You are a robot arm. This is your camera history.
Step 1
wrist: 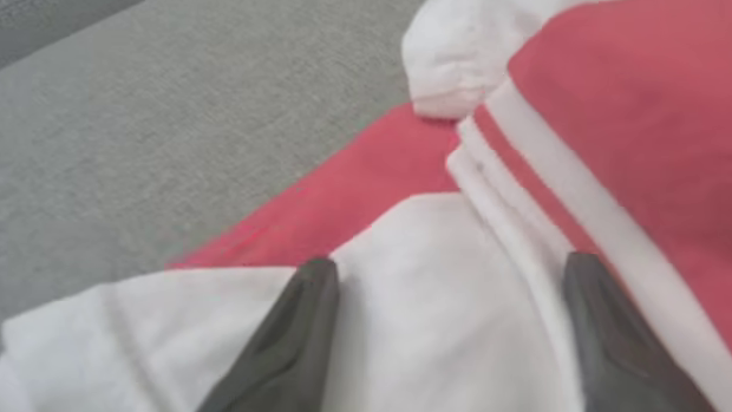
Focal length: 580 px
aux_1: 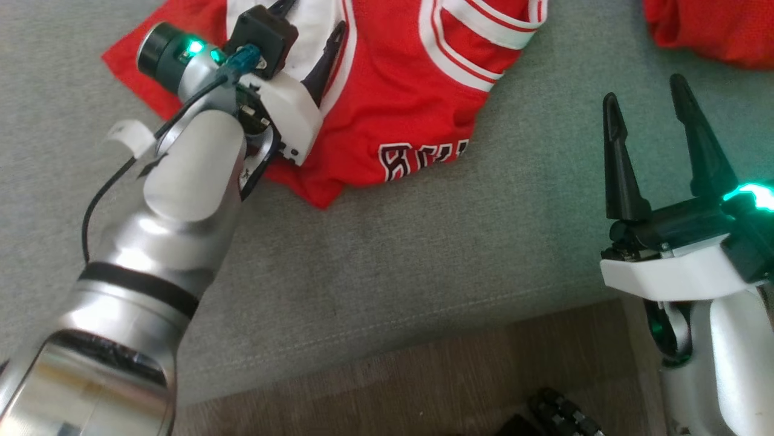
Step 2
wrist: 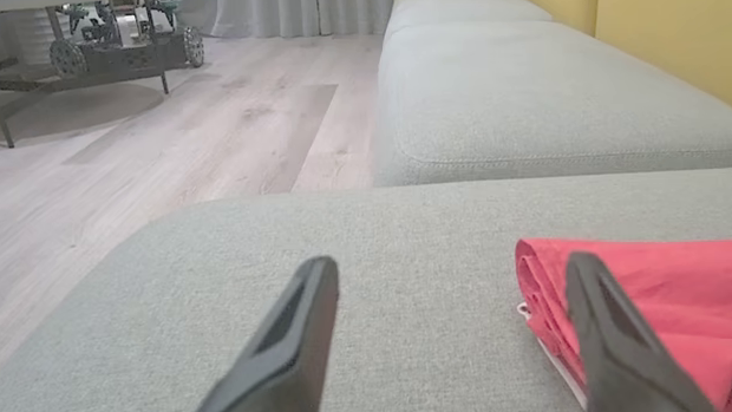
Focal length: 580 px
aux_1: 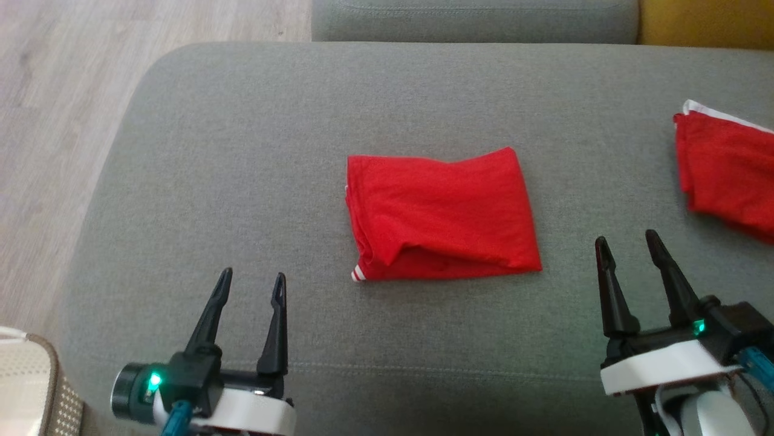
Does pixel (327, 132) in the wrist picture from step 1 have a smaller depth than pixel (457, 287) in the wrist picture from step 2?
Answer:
yes
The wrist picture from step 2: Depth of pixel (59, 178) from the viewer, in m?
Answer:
1.690
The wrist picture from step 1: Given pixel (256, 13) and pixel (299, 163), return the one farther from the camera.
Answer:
pixel (256, 13)
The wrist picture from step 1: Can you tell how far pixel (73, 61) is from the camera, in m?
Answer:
0.231
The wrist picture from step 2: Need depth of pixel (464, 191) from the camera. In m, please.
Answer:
0.530
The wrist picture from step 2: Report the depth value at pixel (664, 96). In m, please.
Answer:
0.822
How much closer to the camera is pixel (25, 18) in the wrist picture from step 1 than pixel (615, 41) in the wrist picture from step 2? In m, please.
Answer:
1.034
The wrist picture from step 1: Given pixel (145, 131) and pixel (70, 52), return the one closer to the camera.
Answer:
pixel (145, 131)
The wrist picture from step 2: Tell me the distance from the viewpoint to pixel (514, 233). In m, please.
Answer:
0.444
